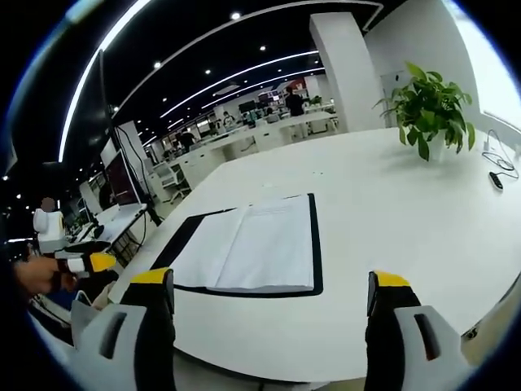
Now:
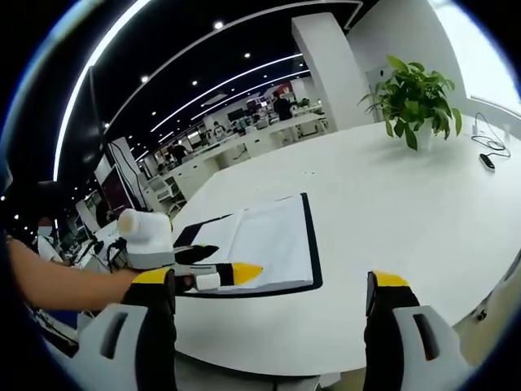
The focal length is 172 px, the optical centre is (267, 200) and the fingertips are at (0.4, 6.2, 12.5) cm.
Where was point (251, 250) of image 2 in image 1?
[253, 249]
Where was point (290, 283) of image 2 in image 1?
[290, 287]
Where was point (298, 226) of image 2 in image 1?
[302, 227]
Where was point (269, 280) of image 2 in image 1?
[269, 282]
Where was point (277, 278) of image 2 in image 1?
[277, 280]
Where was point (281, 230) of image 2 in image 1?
[284, 230]
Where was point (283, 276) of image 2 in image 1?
[284, 278]
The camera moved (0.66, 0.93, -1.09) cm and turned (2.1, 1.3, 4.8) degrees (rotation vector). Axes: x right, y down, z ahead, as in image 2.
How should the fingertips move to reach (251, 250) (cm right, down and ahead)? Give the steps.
Same point in image 1: (253, 249)
Lens distortion: small
Corrected for the turn = (253, 249) rotated by (-2.1, -1.3, -4.8) degrees = (253, 257)
Shift in y = 257 - 250 = 7 px, too small to triangulate
Estimated depth ≈ 36.8 cm
Right of the camera ≈ -3.4 cm
Down from the camera ≈ 11.1 cm
Offset = (right, down, depth) - fingertips = (-3.4, 11.1, 36.8) - (0.4, 6.2, 12.5) = (-3.8, 4.9, 24.3) cm
Between the fingers? no
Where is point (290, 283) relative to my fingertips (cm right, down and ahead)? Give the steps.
Same point in image 1: (290, 287)
Lens distortion: small
Corrected for the turn = (290, 287) rotated by (-2.1, -1.3, -4.8) degrees = (294, 293)
Shift in y = 293 - 283 = 10 px
Pixels from centre = 293 - 200 = 93 px
Depth = (focal length * move down - pixels from centre * move ahead) / shift = (172 * 0.93 - 93 * (-1.09)) / 10 = (159.96 - (-101.37)) / 10 = 261.33 / 10 = 26.1 cm
Right of the camera ≈ 3.8 cm
Down from the camera ≈ 14.0 cm
Offset = (right, down, depth) - fingertips = (3.8, 14.0, 26.1) - (0.4, 6.2, 12.5) = (3.4, 7.8, 13.6) cm
Between the fingers? no
